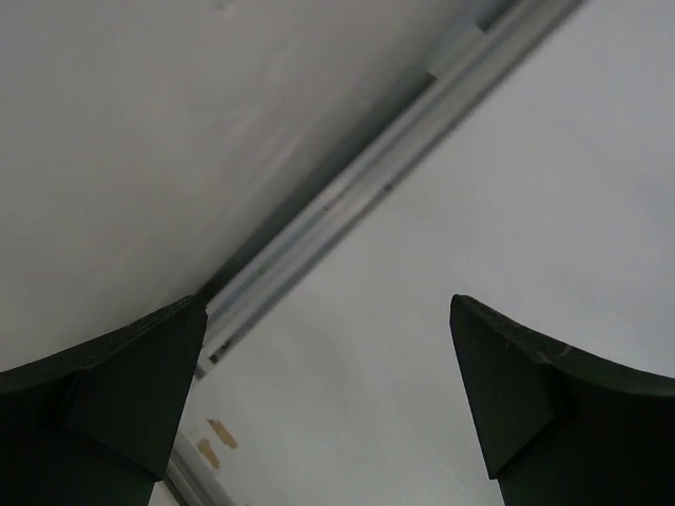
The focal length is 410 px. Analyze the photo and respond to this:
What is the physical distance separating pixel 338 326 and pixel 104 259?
0.577 ft

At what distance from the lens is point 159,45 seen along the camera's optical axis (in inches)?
7.99

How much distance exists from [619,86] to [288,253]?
0.314m

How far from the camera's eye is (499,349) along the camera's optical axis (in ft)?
0.339

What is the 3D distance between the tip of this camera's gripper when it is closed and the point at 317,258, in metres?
0.204

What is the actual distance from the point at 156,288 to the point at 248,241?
0.102 meters

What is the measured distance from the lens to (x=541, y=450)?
82mm

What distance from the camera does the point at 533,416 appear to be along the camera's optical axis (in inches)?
3.36

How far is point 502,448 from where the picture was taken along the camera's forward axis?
0.102 meters

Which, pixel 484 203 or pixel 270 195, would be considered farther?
pixel 270 195

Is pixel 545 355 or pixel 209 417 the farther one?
pixel 209 417

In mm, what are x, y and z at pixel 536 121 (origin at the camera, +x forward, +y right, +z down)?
(342, 164, -115)

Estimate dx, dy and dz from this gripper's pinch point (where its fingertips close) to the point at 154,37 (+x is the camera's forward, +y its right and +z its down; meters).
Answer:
(0.048, -0.084, -0.123)

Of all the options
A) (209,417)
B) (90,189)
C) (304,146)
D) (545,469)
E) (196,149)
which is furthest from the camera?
(304,146)

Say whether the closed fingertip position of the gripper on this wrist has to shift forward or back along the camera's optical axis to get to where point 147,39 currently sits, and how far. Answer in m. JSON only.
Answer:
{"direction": "forward", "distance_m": 0.046}

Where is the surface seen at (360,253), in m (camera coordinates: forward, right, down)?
(0.342, 0.016, -0.004)

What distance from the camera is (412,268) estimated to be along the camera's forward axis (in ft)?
1.088

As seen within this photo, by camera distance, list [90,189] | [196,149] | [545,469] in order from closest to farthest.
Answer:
1. [545,469]
2. [90,189]
3. [196,149]

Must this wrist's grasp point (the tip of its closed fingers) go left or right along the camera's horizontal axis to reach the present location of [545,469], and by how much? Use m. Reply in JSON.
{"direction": "right", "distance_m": 0.047}

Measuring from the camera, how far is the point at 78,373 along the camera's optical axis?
8.1 cm

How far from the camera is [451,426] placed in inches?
11.81

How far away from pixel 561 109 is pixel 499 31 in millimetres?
121

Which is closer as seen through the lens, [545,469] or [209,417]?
[545,469]

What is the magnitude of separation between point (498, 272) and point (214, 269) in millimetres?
266

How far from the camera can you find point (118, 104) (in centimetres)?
20.9

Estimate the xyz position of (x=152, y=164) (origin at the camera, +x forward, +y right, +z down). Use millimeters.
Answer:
(255, -117, -58)

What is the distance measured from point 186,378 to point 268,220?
11.94 inches
